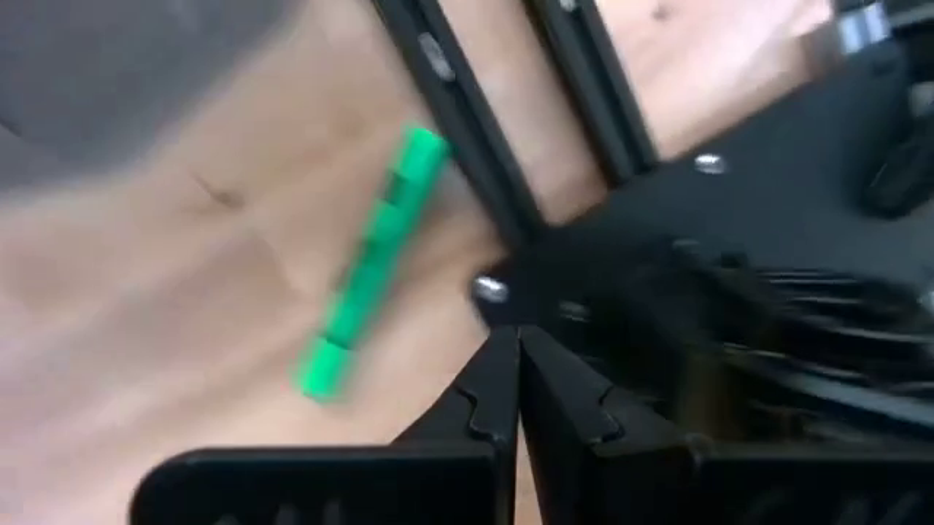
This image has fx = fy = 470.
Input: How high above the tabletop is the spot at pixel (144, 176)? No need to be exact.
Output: 0.00 metres
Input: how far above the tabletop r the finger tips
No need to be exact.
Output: 0.11 metres
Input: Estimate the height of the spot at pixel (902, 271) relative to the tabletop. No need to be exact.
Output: 0.03 metres
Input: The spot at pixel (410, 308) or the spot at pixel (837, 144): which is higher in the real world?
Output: the spot at pixel (837, 144)
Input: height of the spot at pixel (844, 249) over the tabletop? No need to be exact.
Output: 0.03 metres
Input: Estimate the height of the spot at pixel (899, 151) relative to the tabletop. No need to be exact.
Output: 0.03 metres
